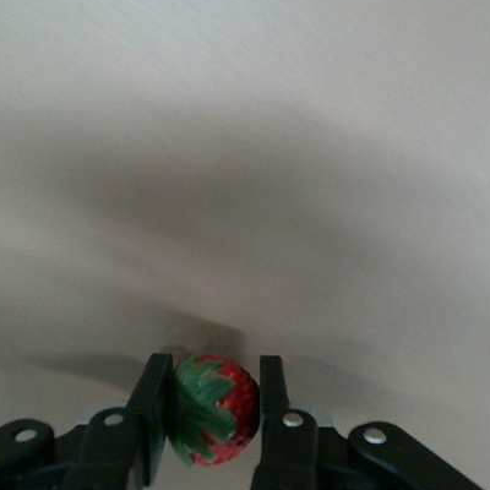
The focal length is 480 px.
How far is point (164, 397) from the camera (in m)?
0.145
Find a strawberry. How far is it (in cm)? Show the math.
Position in the image: (213, 401)
Edges: (213, 354), (213, 464)
Size in pixels = 464 − 354 = 110 px
Physical size ≈ 3.0 cm
Distance = focal length × physical size / size in pixels = 480 × 3.0 / 110 = 13.1 cm
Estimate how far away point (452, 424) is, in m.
0.173
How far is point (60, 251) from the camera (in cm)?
14.4
